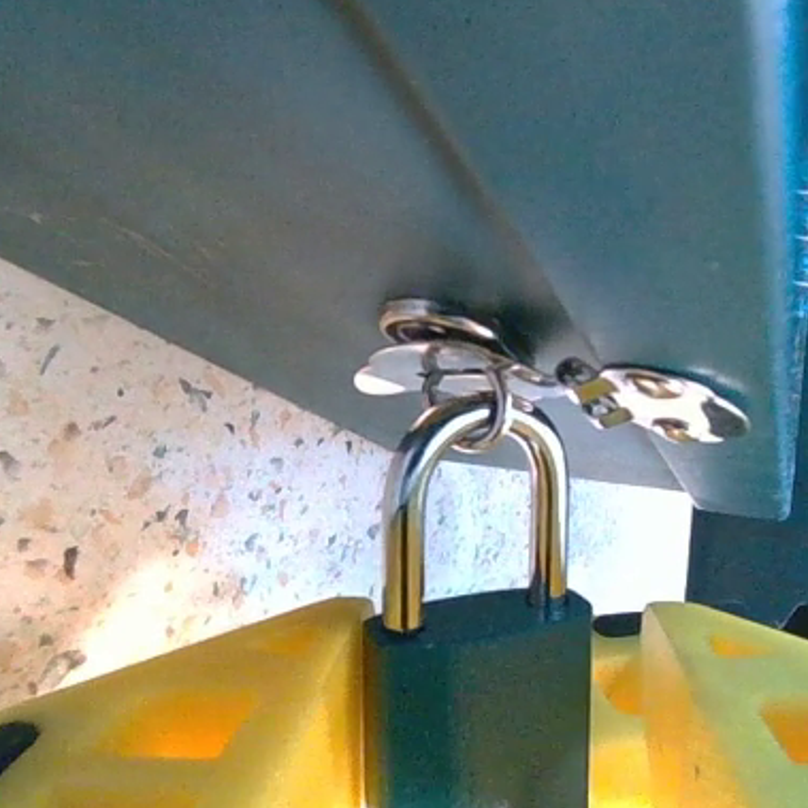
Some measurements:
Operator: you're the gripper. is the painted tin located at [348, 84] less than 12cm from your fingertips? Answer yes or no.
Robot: yes
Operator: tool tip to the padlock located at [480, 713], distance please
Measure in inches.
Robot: About 0.5in.
